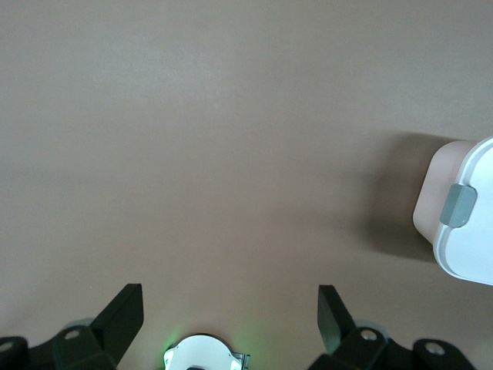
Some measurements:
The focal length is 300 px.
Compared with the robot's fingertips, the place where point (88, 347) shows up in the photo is lower.
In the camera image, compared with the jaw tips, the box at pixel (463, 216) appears higher.
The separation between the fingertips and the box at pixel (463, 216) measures 399 mm.
